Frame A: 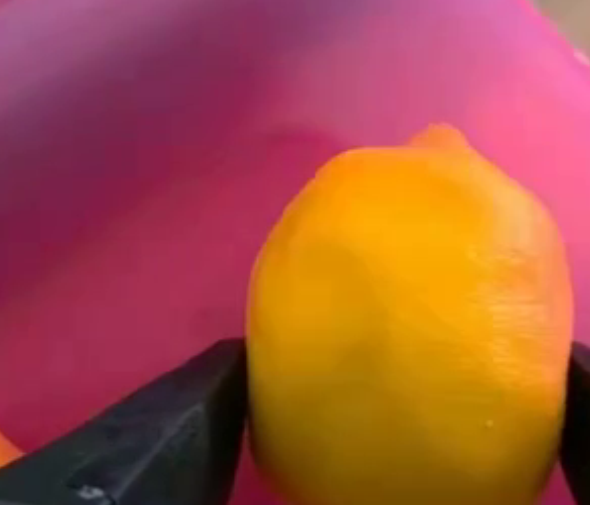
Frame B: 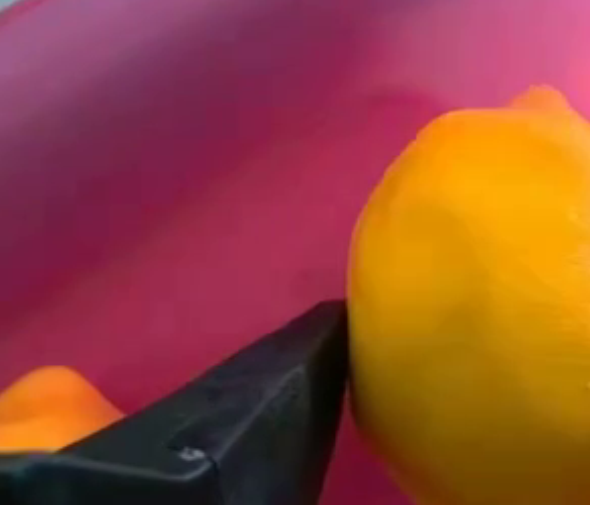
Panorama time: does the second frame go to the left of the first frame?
yes
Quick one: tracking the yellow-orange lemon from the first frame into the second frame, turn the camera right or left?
right
